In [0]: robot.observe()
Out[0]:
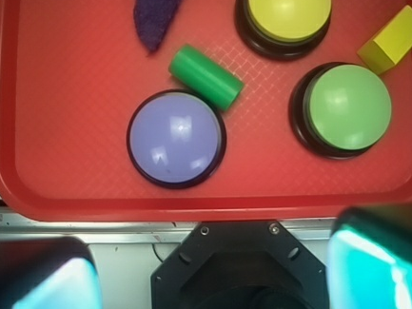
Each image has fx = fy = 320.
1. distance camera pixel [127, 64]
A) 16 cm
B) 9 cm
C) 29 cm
C) 29 cm
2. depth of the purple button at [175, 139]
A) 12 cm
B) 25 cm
B) 25 cm
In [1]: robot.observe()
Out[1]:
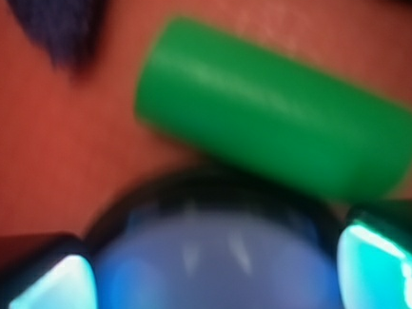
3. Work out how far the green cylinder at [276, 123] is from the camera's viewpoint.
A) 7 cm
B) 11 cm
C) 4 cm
A) 7 cm
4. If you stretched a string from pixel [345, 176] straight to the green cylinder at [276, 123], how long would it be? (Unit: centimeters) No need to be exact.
2 cm
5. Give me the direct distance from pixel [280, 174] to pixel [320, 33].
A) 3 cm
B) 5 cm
B) 5 cm
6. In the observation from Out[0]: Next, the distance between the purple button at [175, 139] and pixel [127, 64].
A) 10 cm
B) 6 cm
A) 10 cm
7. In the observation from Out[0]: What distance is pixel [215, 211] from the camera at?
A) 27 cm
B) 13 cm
A) 27 cm
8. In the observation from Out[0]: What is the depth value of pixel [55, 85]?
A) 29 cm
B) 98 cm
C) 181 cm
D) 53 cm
A) 29 cm
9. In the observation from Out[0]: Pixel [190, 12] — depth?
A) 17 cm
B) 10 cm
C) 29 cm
C) 29 cm
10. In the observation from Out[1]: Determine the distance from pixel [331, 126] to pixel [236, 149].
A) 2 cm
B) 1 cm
A) 2 cm
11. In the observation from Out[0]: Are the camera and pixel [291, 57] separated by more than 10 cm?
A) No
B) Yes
B) Yes
